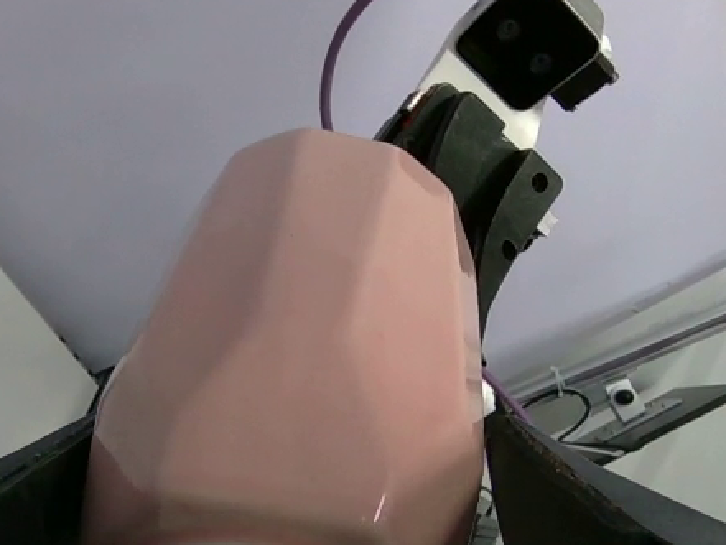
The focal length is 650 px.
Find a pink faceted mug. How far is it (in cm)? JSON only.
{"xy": [288, 458], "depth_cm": 9.5}
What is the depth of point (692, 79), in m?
0.74
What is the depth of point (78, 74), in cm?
69.2
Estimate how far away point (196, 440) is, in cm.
9.5
